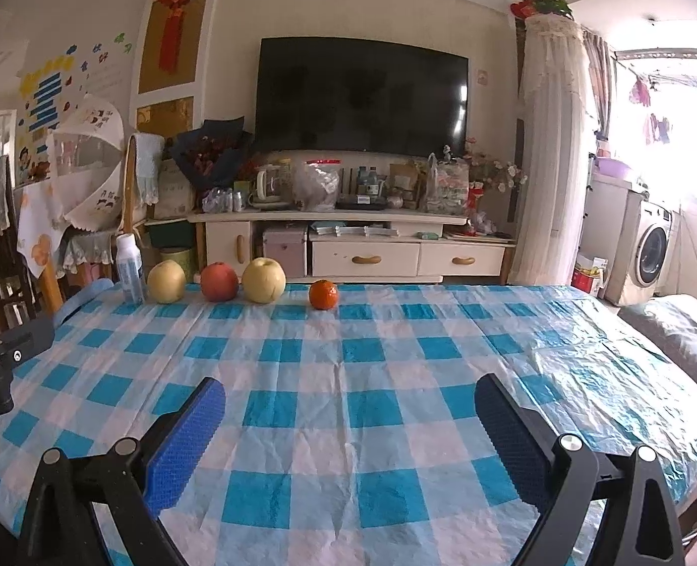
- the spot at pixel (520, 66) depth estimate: 145 centimeters
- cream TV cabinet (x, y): (350, 241)
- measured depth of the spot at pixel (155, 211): 149 centimeters
